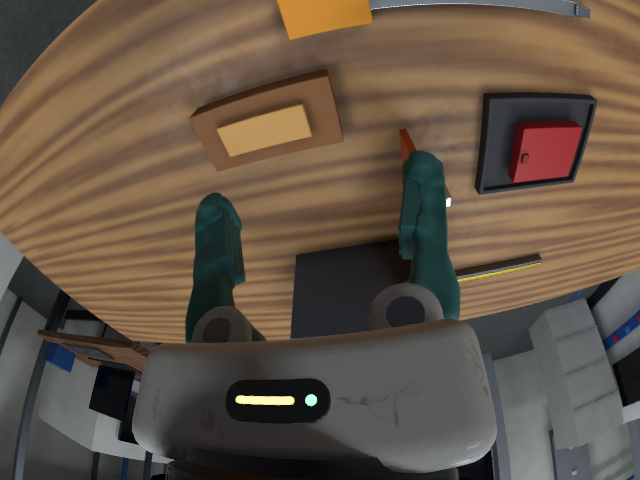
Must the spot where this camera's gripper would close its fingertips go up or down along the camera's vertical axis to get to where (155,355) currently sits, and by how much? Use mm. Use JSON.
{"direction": "down", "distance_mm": 48}

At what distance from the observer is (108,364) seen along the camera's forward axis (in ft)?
6.36

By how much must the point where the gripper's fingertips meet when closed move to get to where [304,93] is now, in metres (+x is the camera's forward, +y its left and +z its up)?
(0.176, 0.016, 0.145)

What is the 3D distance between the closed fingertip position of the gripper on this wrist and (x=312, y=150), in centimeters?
29.3

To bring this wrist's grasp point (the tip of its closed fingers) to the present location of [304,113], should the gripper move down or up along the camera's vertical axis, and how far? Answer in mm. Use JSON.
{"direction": "up", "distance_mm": 122}

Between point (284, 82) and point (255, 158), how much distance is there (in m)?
0.11

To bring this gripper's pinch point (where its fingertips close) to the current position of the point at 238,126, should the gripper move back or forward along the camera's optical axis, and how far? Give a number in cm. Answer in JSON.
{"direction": "forward", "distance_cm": 19.4}

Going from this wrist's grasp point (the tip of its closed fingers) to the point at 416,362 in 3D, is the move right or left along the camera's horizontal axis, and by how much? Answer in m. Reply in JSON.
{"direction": "right", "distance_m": 0.018}

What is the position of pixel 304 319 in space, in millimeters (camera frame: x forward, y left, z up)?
(469, 26, -133)

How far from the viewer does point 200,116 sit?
1.028ft

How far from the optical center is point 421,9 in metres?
0.24

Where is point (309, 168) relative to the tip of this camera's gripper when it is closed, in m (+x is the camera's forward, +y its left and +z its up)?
(0.297, 0.014, 0.085)

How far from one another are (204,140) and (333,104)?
6.75 inches

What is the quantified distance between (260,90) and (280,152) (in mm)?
86

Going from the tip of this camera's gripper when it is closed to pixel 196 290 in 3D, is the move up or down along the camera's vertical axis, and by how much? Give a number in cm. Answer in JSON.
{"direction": "down", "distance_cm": 3.8}

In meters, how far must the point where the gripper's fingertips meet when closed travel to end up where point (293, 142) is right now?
0.25

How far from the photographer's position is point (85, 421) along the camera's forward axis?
1.90 meters

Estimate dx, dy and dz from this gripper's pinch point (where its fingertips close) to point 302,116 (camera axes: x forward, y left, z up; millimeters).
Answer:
(186, 18, 119)

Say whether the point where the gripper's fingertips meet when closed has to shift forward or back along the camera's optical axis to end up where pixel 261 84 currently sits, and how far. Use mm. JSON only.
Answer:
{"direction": "forward", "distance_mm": 198}

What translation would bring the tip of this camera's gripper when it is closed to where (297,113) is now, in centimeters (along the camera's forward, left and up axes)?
(18.3, 2.4, 12.2)
